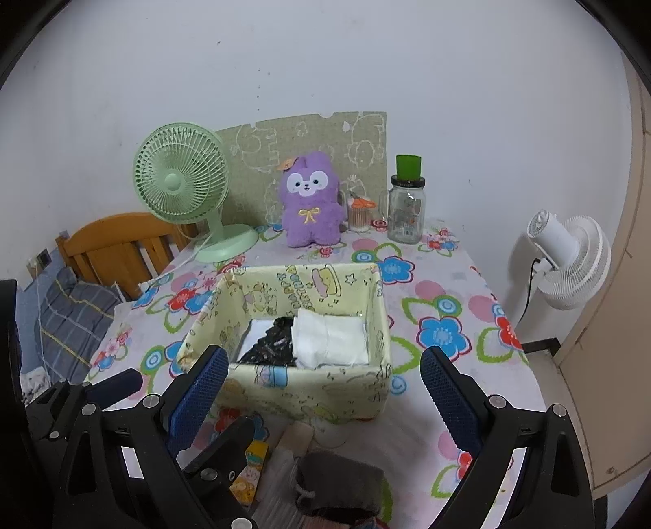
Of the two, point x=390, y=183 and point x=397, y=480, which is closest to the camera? Point x=397, y=480
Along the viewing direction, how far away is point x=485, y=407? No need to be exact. 0.06 m
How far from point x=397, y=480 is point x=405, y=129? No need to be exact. 0.65 m
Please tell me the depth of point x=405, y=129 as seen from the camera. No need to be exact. 0.50 m
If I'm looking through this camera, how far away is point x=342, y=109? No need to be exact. 0.49 m
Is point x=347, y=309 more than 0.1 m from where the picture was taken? Yes
